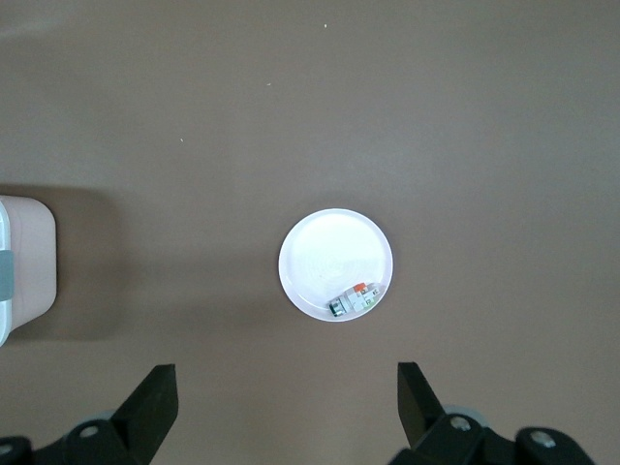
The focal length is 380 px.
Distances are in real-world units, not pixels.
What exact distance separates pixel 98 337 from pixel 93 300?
0.064 metres

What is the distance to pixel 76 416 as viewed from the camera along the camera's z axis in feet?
2.119

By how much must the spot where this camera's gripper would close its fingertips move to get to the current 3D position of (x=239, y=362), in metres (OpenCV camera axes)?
(-0.113, 0.160, 0.475)

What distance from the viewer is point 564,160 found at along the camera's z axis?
0.611m

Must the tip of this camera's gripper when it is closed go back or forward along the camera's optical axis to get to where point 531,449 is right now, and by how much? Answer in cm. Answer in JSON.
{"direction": "back", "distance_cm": 7.3}

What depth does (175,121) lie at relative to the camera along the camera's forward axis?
2.000 feet

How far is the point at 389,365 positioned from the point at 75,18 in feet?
2.526

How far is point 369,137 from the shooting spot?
0.610 meters

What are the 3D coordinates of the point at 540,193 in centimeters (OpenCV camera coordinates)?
(37.7, -6.8, 61.5)

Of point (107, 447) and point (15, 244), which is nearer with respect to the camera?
point (107, 447)

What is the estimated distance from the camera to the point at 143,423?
0.392 feet

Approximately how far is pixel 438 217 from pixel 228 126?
1.233ft

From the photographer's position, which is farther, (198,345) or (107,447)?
(198,345)

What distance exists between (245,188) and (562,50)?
55.9 centimetres

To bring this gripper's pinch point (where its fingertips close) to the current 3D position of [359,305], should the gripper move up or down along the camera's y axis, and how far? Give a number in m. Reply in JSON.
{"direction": "down", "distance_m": 0.054}

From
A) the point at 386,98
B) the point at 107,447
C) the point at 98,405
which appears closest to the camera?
the point at 107,447

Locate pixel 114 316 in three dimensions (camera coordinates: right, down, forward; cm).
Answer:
(-33.6, 14.0, 63.3)

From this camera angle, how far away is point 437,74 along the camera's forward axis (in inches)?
23.71

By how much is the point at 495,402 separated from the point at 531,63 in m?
0.569

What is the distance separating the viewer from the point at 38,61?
0.604m

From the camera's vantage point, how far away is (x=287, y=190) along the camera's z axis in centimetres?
61.8

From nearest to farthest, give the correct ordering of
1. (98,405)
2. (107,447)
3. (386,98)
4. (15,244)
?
(107,447) < (15,244) < (386,98) < (98,405)

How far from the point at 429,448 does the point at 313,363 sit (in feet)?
1.872

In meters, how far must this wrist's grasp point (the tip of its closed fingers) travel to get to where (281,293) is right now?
0.470

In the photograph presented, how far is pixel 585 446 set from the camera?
645 millimetres

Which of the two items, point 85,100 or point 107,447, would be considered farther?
point 85,100

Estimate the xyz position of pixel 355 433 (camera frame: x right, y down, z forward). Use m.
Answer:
(0.074, 0.346, 0.646)
